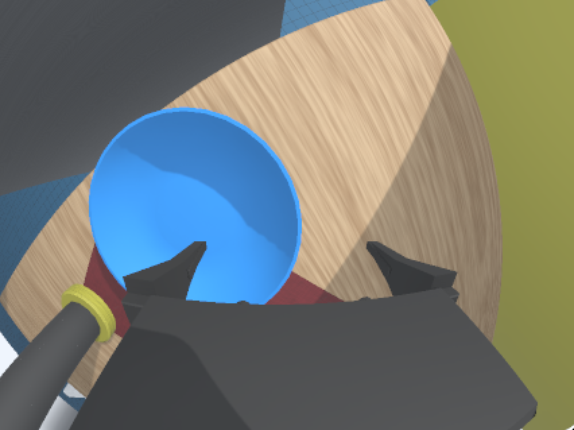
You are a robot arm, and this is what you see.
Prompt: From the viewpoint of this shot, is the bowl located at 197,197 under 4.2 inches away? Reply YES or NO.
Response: NO

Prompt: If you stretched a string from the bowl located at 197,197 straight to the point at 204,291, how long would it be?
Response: Approximately 3.6 inches

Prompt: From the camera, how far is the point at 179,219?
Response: Approximately 7.9 inches

